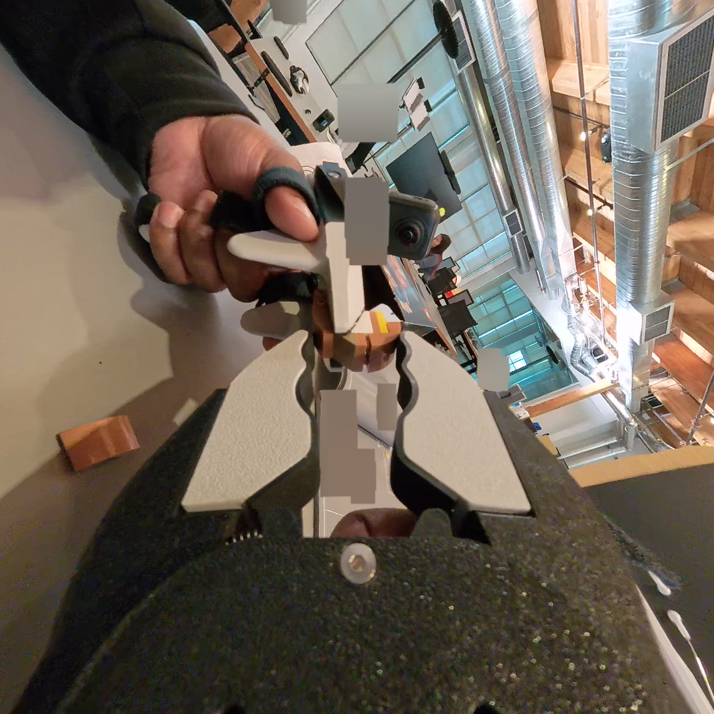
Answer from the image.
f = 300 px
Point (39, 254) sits 5.5 inches from the camera.
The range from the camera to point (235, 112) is 7.7 inches.
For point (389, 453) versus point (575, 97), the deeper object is point (575, 97).
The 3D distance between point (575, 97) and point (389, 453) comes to 209.9 inches.
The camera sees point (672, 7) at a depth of 67.8 inches.
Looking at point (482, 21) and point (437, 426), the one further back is point (482, 21).
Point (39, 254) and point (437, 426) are 7.6 inches apart.
